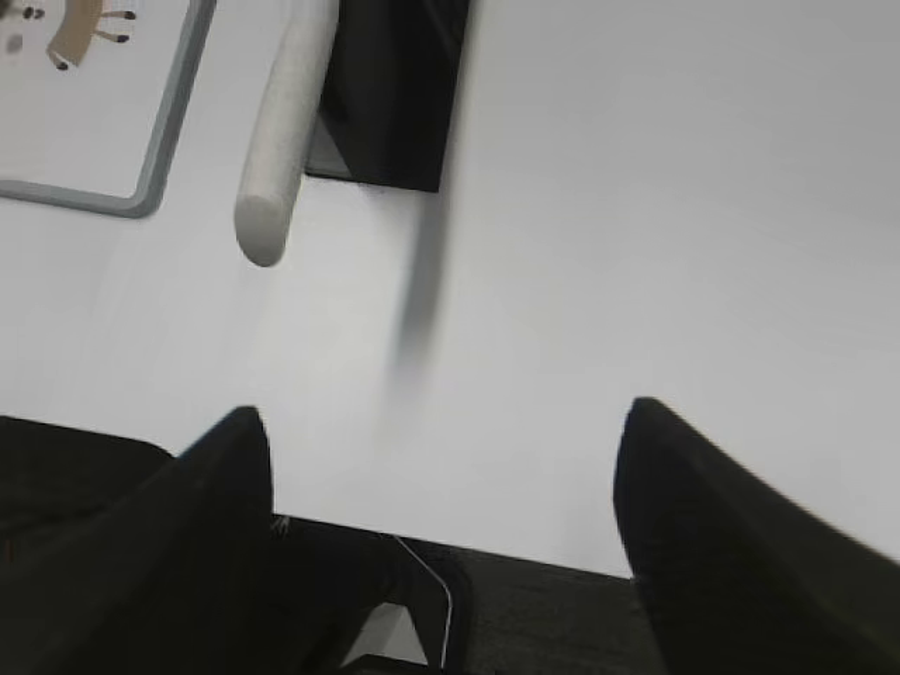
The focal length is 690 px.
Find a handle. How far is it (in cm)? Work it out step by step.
Position in the image: (280, 142)
Endpoints: (255, 122), (311, 136)
Span in the image = sqrt((311 - 255)^2 + (136 - 122)^2) = 58 px
Physical span ≈ 2.0 cm
Distance = focal length * physical span / span in the image = 690 * 2.0 / 58 = 23.8 cm
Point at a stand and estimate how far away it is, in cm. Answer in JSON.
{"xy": [400, 100], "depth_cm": 39.0}
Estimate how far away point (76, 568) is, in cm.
7.0
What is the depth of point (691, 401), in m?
0.360
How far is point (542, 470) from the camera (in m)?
0.359
